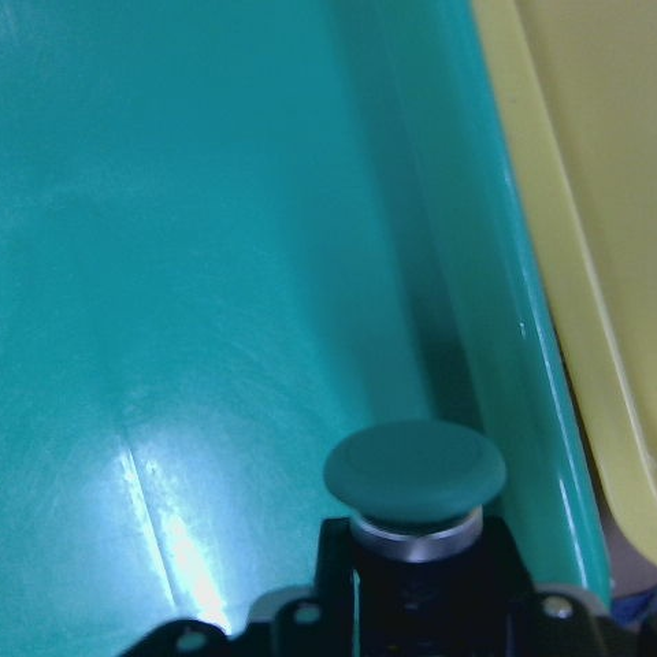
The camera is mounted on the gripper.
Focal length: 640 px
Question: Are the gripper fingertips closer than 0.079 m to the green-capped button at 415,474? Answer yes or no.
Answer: yes

